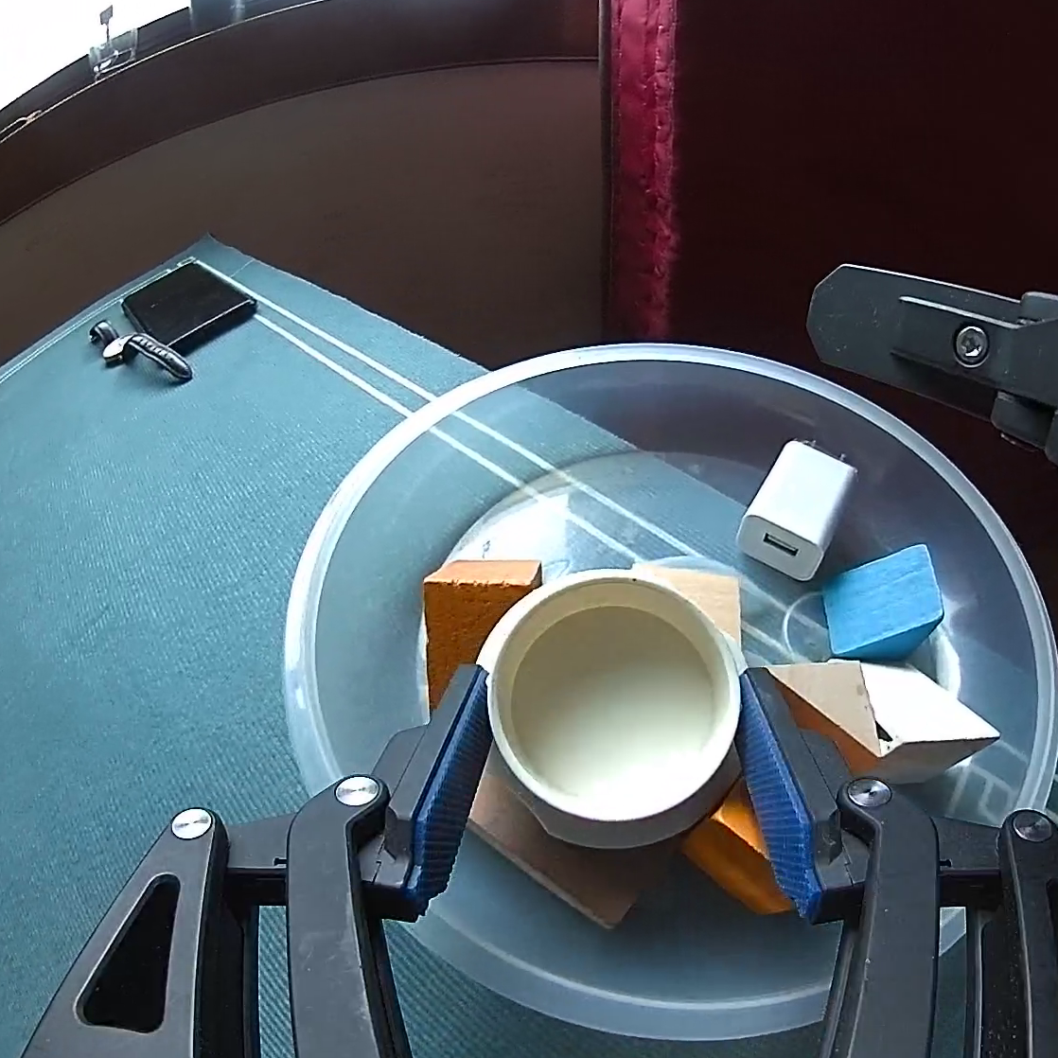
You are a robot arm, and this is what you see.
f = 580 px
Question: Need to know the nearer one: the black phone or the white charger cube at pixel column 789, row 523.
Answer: The white charger cube

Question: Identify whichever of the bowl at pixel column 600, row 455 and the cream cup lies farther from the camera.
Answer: The bowl

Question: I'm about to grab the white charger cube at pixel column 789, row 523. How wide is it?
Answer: 0.029m

